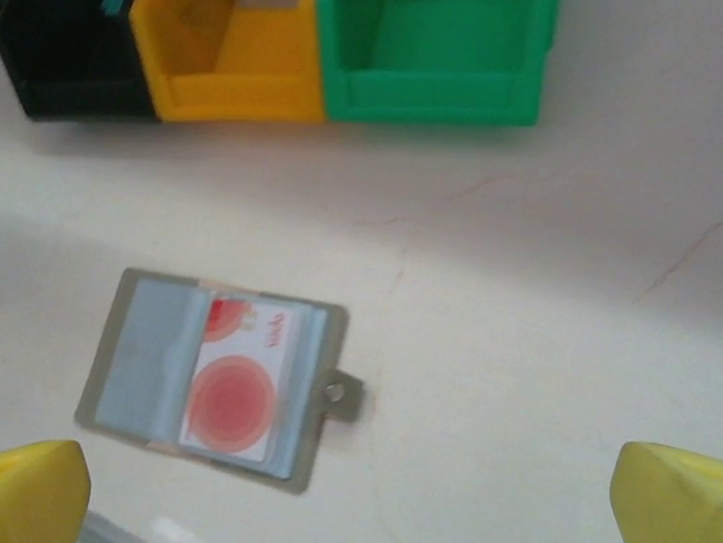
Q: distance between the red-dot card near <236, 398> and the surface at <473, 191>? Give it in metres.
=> 0.18
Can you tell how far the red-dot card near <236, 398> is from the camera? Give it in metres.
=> 0.30
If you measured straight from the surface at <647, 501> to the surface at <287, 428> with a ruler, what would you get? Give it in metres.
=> 0.22
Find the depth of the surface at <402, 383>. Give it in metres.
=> 0.29
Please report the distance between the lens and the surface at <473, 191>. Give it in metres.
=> 0.31
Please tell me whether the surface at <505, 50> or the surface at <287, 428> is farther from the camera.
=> surface at <505, 50>
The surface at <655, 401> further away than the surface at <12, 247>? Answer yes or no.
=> no
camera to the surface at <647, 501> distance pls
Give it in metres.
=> 0.09
